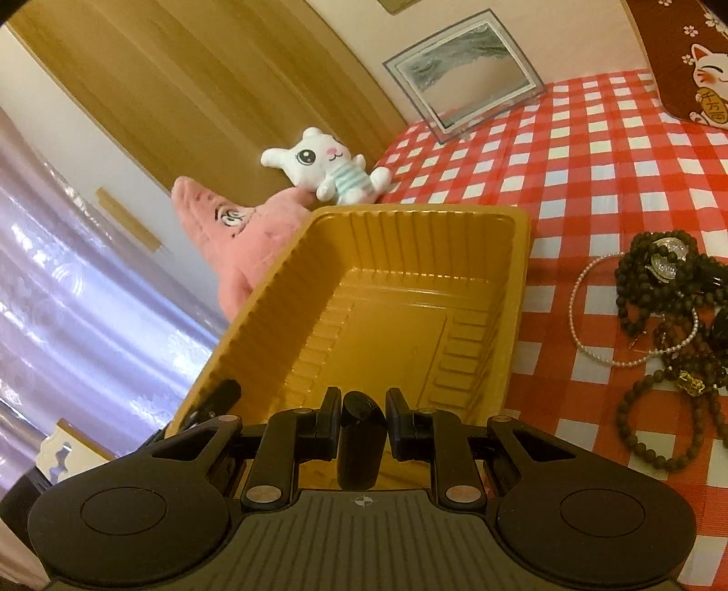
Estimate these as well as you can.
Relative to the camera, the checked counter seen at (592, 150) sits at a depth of 28.8 centimeters.
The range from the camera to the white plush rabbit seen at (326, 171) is 46.8 centimeters.
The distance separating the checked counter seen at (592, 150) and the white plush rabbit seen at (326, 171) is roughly 36.3 centimeters.
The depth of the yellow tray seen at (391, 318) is 30.4 centimeters.
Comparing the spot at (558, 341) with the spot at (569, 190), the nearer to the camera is the spot at (558, 341).
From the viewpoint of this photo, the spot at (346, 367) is 28.7 centimeters away.
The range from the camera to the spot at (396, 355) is 27.8 centimeters.
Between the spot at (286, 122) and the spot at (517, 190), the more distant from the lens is the spot at (286, 122).
